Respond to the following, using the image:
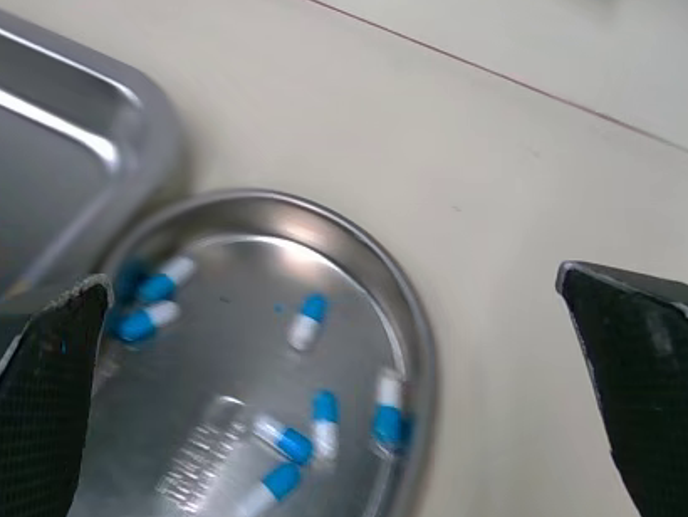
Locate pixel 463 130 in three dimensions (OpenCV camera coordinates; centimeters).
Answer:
(5.0, -5.4, 28.0)

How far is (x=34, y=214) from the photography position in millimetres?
233

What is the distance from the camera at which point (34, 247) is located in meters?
0.225

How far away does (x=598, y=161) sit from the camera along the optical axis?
0.915 feet

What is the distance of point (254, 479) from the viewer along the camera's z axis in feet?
0.622

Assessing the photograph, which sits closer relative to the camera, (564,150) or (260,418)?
(260,418)

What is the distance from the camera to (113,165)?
0.247 m

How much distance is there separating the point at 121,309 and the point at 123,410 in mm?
32

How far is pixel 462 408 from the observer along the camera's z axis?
0.680 feet

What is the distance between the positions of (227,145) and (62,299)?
0.184 m

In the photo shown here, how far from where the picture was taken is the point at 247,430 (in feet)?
0.648

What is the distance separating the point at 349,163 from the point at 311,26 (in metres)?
0.090

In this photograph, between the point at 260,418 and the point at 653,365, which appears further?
the point at 260,418

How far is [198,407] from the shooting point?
0.199 m

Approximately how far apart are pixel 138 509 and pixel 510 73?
0.786ft

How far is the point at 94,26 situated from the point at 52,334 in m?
0.259

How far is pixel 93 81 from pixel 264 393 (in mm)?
142

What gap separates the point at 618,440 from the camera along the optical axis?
0.093 m

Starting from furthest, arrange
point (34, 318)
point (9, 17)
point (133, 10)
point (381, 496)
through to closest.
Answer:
1. point (133, 10)
2. point (9, 17)
3. point (381, 496)
4. point (34, 318)

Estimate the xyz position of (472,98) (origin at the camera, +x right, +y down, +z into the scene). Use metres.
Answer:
(0.055, -0.070, 0.292)

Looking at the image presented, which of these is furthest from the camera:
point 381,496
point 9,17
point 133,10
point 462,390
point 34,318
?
point 133,10

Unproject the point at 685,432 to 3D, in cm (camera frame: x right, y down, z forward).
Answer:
(3.8, 1.9, 7.7)
